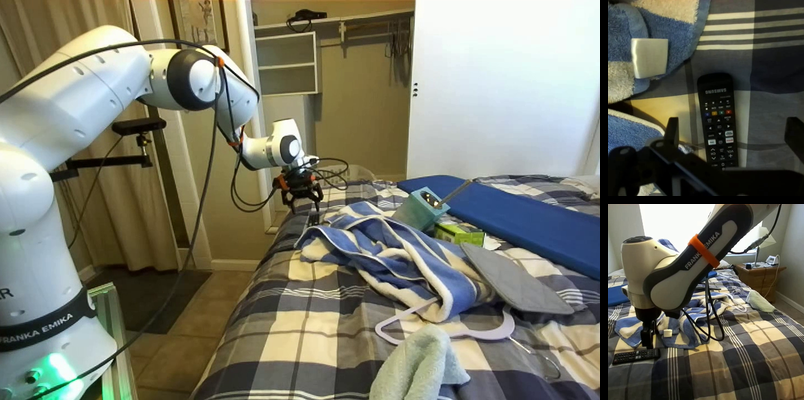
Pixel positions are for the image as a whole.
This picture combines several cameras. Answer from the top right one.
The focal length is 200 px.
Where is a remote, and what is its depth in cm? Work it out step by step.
Position in the image: (718, 116)
Edges: (702, 122), (735, 119)
Span in pixels = sqrt((735 - 702)**2 + (122 - 119)**2) = 33 px
Physical span ~ 4.2 cm
Depth = focal length * physical span / span in pixels = 200 * 4.2 / 33 = 25.5 cm
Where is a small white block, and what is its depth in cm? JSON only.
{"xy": [650, 57], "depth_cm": 18.6}
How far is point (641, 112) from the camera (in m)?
0.27
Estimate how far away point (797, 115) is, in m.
0.25
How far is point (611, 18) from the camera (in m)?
0.17
